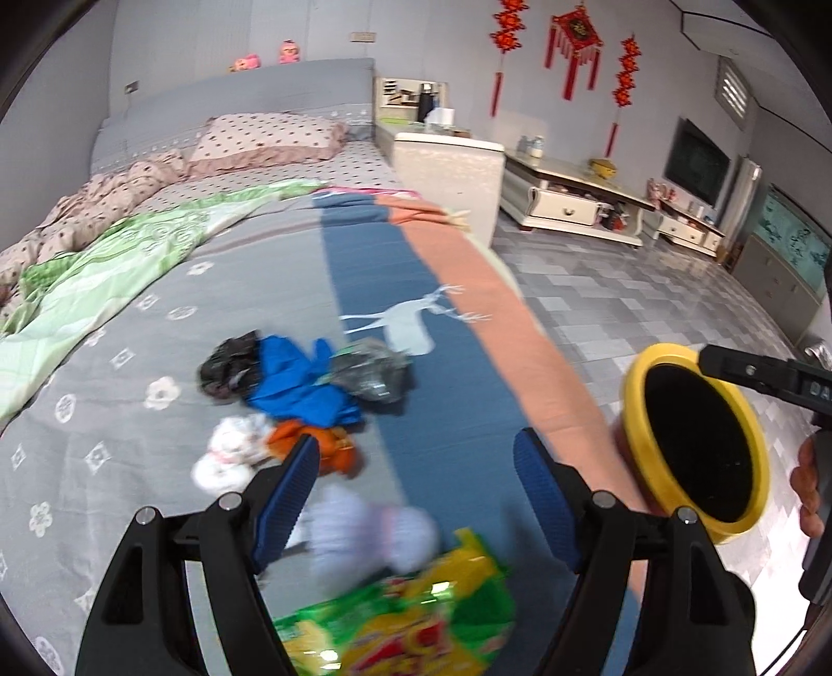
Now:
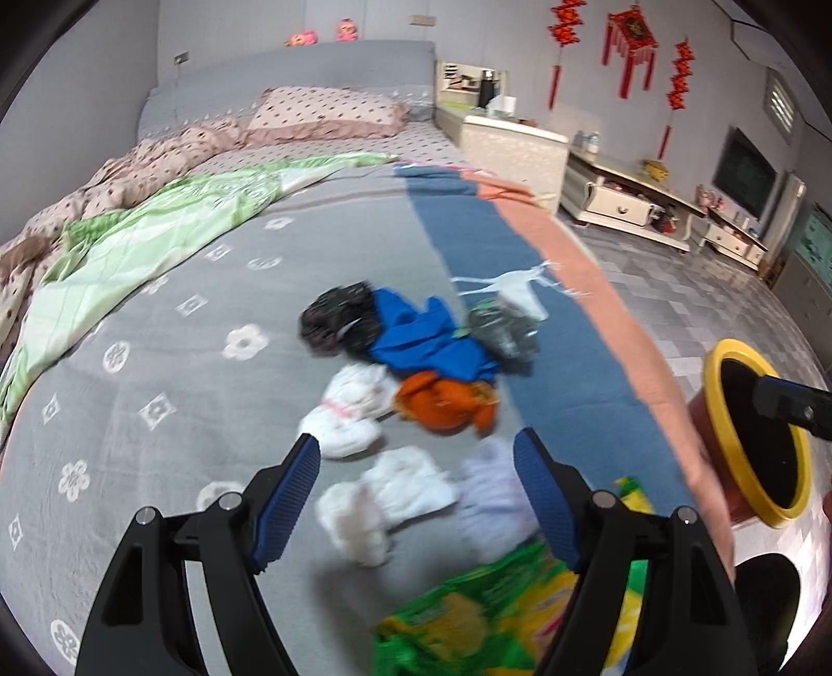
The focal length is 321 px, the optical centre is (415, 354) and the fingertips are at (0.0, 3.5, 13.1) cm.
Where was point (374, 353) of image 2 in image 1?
[254, 402]
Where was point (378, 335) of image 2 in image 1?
[260, 384]
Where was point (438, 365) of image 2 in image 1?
[300, 413]
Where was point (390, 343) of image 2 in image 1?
[265, 393]
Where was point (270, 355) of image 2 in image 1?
[180, 405]
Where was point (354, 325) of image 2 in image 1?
[244, 374]
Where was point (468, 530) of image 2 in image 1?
[314, 567]
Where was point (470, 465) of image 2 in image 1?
[313, 510]
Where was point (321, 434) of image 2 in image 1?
[206, 478]
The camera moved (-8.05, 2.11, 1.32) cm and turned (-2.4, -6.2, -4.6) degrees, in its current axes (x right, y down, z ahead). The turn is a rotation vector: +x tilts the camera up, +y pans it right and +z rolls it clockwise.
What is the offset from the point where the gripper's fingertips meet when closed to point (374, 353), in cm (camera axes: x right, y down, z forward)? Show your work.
In image 1: (254, 402)
Lens distortion: too large to triangulate
Depth ≈ 24.8 cm
Right of the camera = (x − centre x) × depth ÷ focal length = (374 − 415) × 24.8 ÷ 321 = -3.2 cm
Down from the camera = (y − centre y) × depth ÷ focal length = (353 − 354) × 24.8 ÷ 321 = -0.1 cm
From the fingertips = (right, down, depth) − fingertips = (-3.2, -0.1, 24.8) − (0.0, 3.5, 13.1) = (-3.2, -3.6, 11.7) cm
Would the fingertips close on that exact spot? no
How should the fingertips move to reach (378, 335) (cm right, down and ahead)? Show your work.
In image 1: (260, 384)
Lens distortion: too large to triangulate
Depth ≈ 26.0 cm
Right of the camera = (x − centre x) × depth ÷ focal length = (378 − 415) × 26.0 ÷ 321 = -3.0 cm
Down from the camera = (y − centre y) × depth ÷ focal length = (335 − 354) × 26.0 ÷ 321 = -1.5 cm
From the fingertips = (right, down, depth) − fingertips = (-3.0, -1.5, 26.0) − (0.0, 3.5, 13.1) = (-3.0, -5.0, 12.9) cm
Would the fingertips close on that exact spot? no
